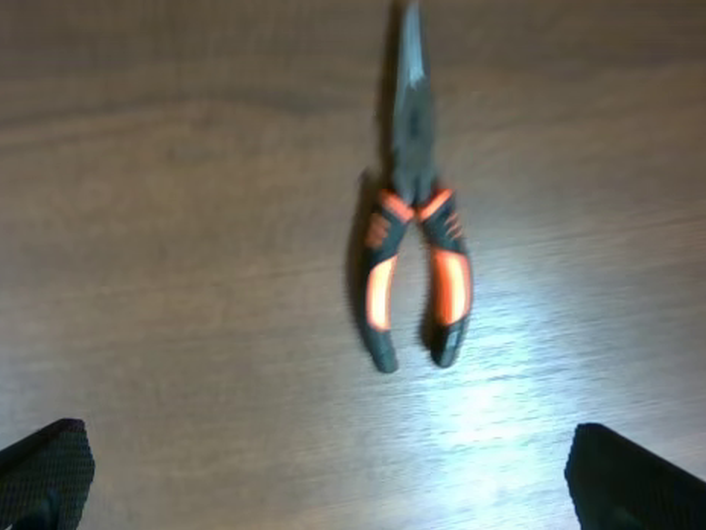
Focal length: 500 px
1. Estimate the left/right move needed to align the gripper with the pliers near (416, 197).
Looks like 3.8 centimeters right.
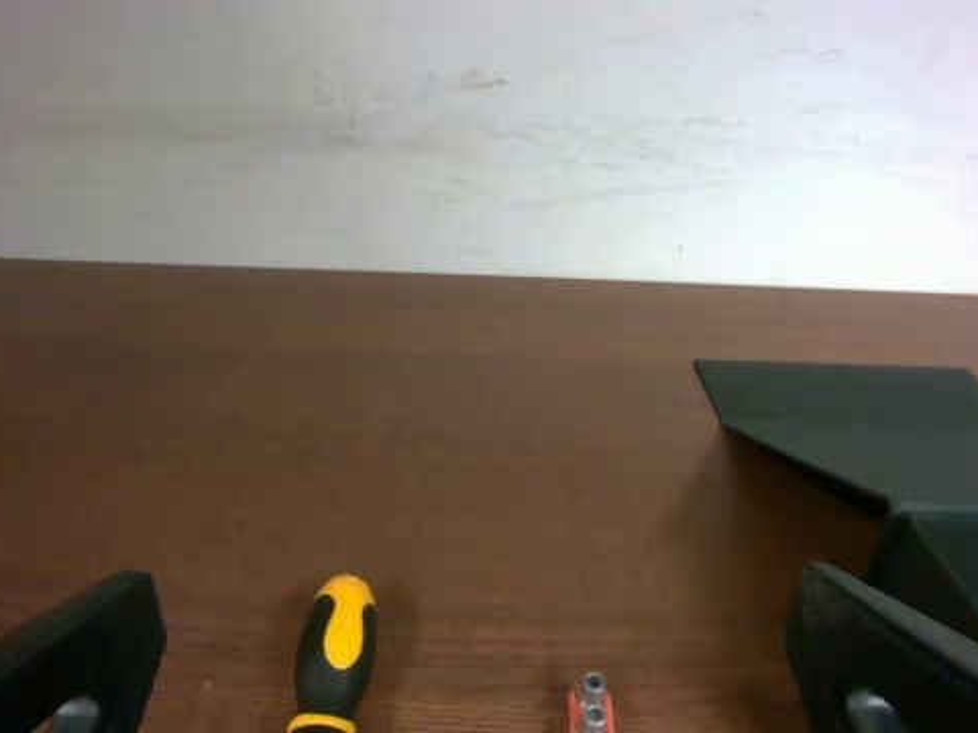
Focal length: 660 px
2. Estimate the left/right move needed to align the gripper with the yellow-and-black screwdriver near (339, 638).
Looks like 5.2 centimeters left.
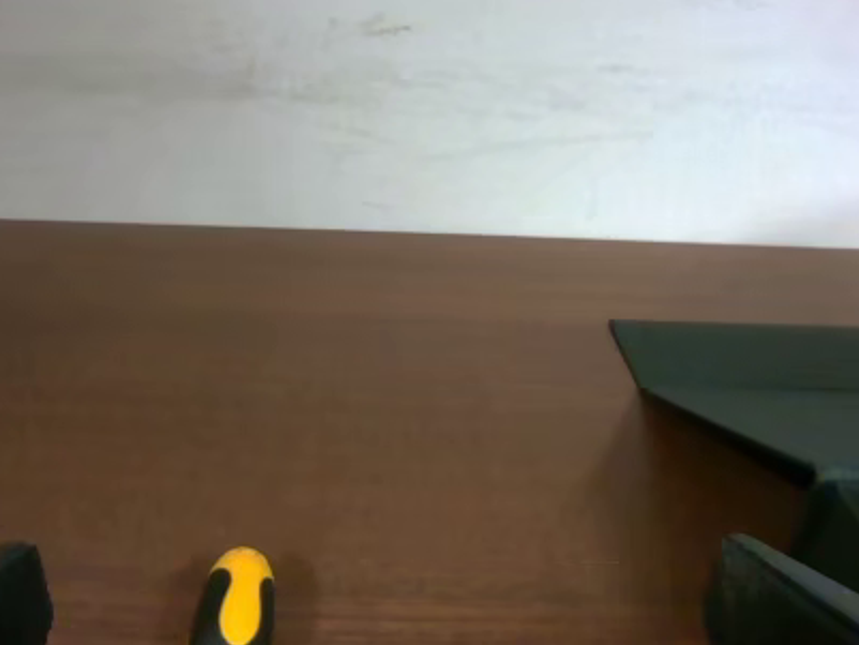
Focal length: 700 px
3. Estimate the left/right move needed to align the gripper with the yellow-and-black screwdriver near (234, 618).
Looks like 5.2 centimeters left.
